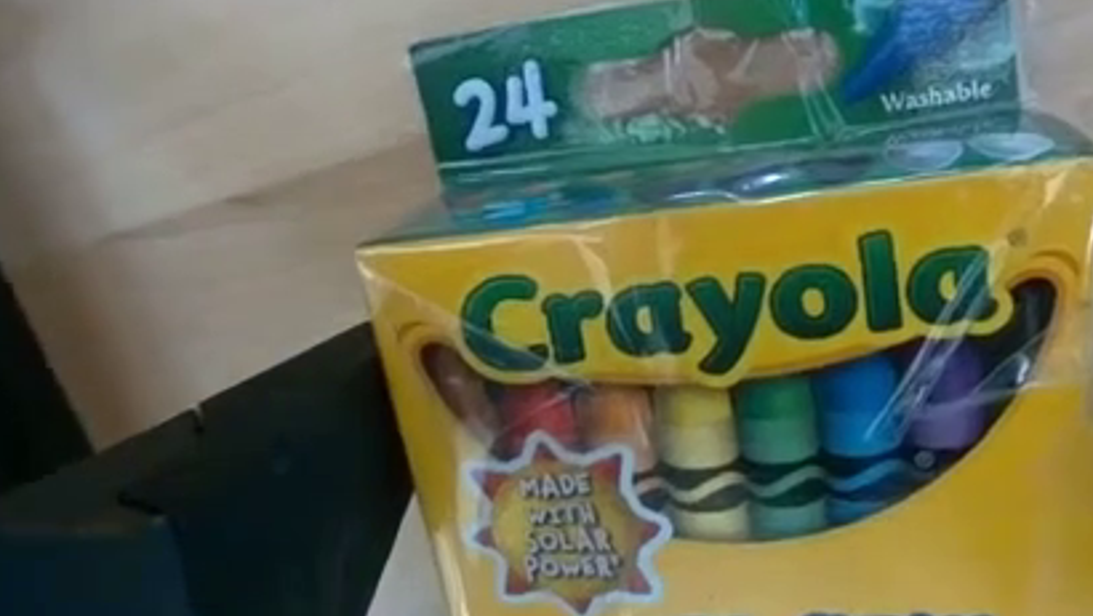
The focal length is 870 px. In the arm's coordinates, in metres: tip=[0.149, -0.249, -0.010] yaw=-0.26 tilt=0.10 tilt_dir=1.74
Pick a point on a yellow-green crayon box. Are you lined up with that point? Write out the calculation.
Yellow-green crayon box: pixel (750, 428)
Where the gripper would land: (739, 347)
Offset right in the image ≈ 0.000 m
Offset up in the image ≈ 0.004 m
Image right, in the arm's axes = (cos(yaw), sin(yaw)) = (cos(-0.26), sin(-0.26)) = (0.966, -0.257)
Image up, in the arm's axes = (-sin(yaw), cos(yaw)) = (0.257, 0.966)
Move = offset right * image right + offset up * image up = 0.000 * (0.966, -0.257) + 0.004 * (0.257, 0.966) = (0.001, 0.004) m
New position = tip + move = (0.149, -0.249) + (0.001, 0.004) = (0.150, -0.245) m
Distance to move = sqrt(0.001^2 + 0.004^2) = 0.004 m
Lined up (within 0.02 m)? 0.004 < 0.02, so yes
